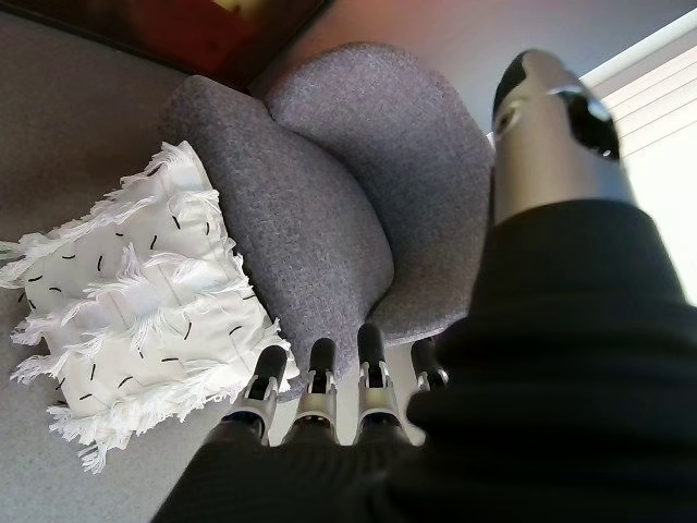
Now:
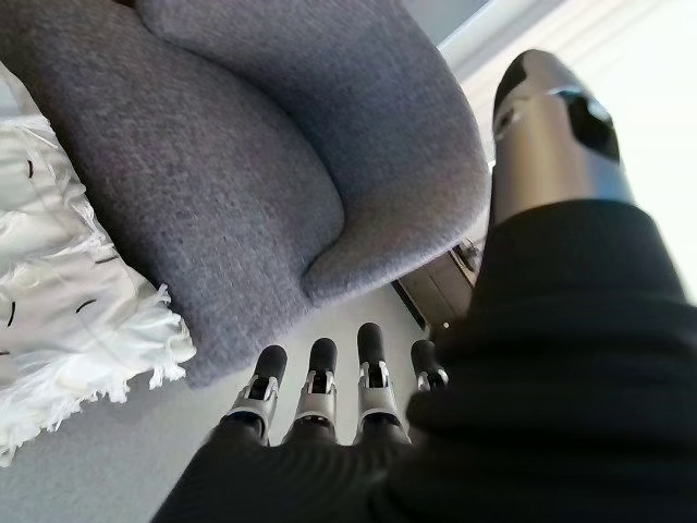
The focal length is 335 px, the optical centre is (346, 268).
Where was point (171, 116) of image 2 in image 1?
[290, 189]
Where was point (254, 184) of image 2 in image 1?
[337, 242]
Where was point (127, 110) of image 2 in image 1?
[266, 187]
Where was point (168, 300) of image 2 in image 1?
[279, 330]
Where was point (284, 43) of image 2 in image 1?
[365, 128]
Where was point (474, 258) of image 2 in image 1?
hidden
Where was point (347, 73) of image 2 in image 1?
[411, 152]
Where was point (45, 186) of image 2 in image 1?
[215, 241]
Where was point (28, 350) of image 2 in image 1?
[194, 358]
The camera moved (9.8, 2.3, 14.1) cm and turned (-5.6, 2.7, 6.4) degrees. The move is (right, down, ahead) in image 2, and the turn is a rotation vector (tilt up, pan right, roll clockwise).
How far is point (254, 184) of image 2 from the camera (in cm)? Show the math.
Match in image 1: (337, 242)
Lens distortion: small
With the camera's turn undone = (337, 242) rotated by (5.6, -2.7, -6.4) degrees = (316, 211)
Disparity in x = 316 − 254 = 62 px
Pixels from centre = 316 − 346 = -30 px
Depth = (focal length × move right − pixels from centre × move ahead) / disparity = (335 × 9.8 − (-30) × 14.1) / 62 = (3283 − (-423)) / 62 = 3706 / 62 = 59.8 cm
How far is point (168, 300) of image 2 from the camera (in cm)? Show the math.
Match in image 1: (279, 330)
Lens distortion: small
With the camera's turn undone = (279, 330) rotated by (5.6, -2.7, -6.4) degrees = (269, 305)
Disparity in x = 269 − 168 = 101 px
Pixels from centre = 269 − 346 = -77 px
Depth = (focal length × move right − pixels from centre × move ahead) / disparity = (335 × 9.8 − (-77) × 14.1) / 101 = (3283 − (-1085.7)) / 101 = 4368.7 / 101 = 43.3 cm
